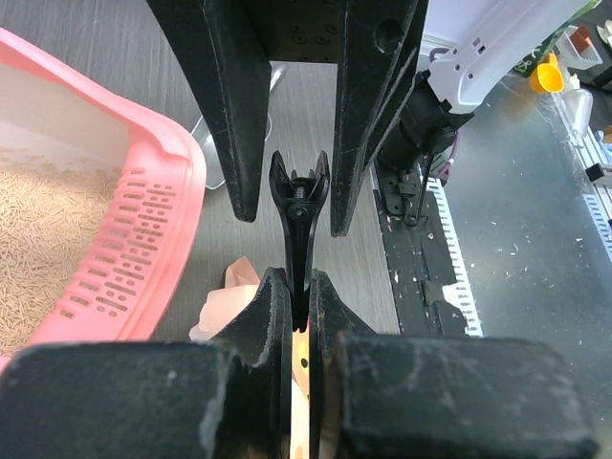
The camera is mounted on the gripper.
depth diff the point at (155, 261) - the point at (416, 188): -252 millimeters
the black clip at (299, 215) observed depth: 144 millimeters
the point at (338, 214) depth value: 149 millimeters
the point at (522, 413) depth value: 30 millimeters
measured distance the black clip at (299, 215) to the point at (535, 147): 748 millimeters
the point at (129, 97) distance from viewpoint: 467 millimeters
